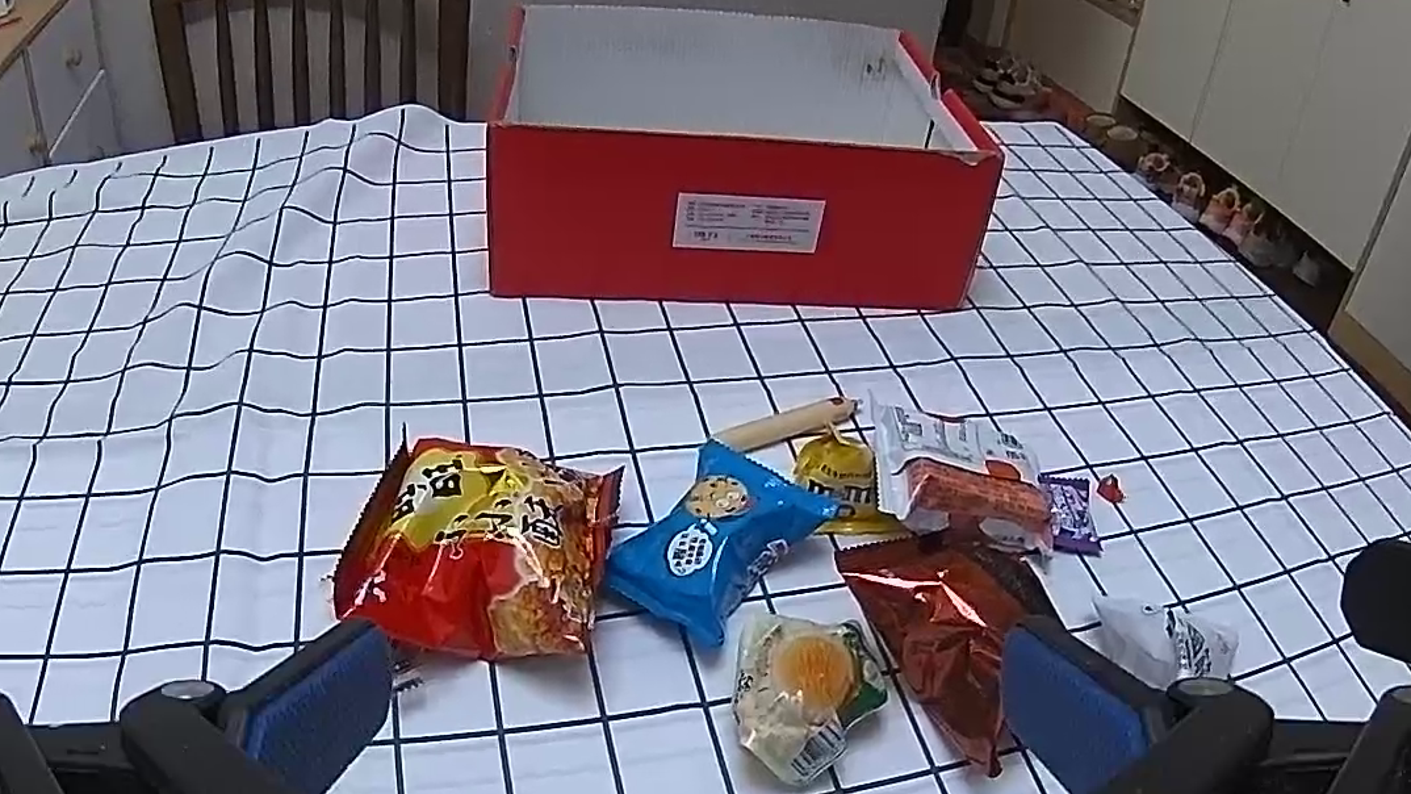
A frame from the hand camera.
[request] In a horizontally flipped copy of this photo, is the dark red foil pack at column 945, row 598 to the left or right of the blue cookie pack at column 690, row 569?
(1) right
(2) left
[reply] (2) left
[request] Which half of the picture (left or right) would you mask so that the dark red foil pack at column 945, row 598 disappears?
(1) right
(2) left
[reply] (1) right
